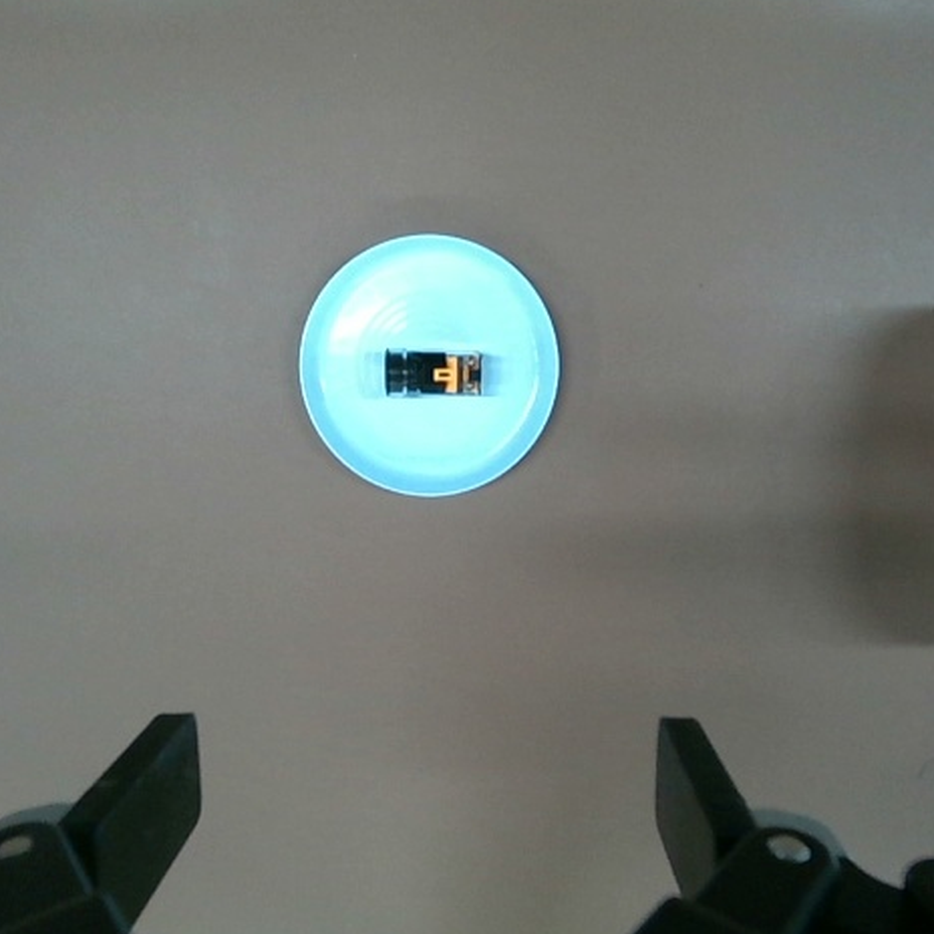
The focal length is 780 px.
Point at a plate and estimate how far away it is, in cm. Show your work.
Position in the image: (365, 417)
Edges: (336, 273), (521, 458)
Size in pixels = sqrt((521 - 336)**2 + (458 - 273)**2) = 262 px
Real size ~ 18.7 cm
Depth = focal length * real size / size in pixels = 780 * 18.7 / 262 = 55.7 cm
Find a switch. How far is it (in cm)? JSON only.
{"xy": [437, 375], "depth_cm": 53.9}
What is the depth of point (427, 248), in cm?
55.3
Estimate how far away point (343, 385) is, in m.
0.572
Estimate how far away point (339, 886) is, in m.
0.631
